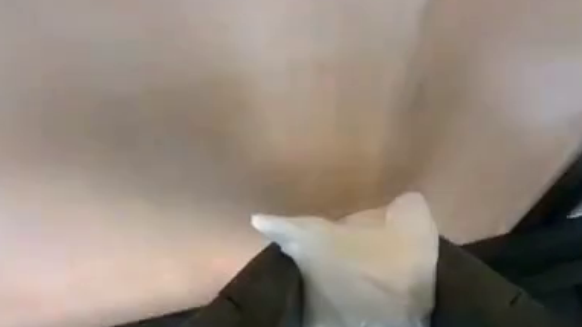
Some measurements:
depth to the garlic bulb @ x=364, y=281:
8.7 centimeters
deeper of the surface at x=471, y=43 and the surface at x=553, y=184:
the surface at x=553, y=184
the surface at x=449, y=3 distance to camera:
6.6 centimeters
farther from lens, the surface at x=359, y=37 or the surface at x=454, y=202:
the surface at x=454, y=202
